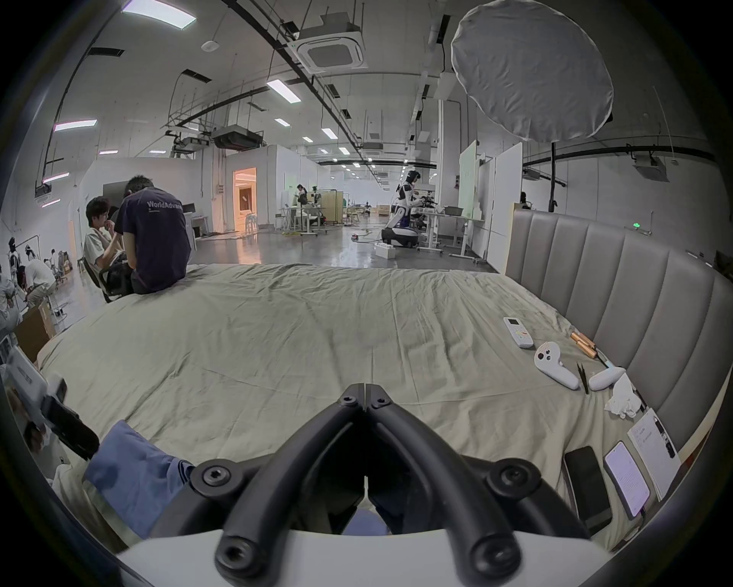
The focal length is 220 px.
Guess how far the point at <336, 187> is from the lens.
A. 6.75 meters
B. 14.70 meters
A.
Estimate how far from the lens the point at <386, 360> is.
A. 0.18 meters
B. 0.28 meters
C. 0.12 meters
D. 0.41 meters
D.
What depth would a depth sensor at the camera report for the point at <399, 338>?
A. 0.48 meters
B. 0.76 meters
A.
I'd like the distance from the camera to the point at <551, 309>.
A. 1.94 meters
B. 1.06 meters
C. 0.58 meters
C.
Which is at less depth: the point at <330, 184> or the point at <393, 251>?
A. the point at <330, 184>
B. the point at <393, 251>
B.
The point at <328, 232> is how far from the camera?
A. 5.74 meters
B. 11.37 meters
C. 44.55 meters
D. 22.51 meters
A.
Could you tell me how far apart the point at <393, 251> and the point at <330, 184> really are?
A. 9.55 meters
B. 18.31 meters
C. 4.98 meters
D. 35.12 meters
C.
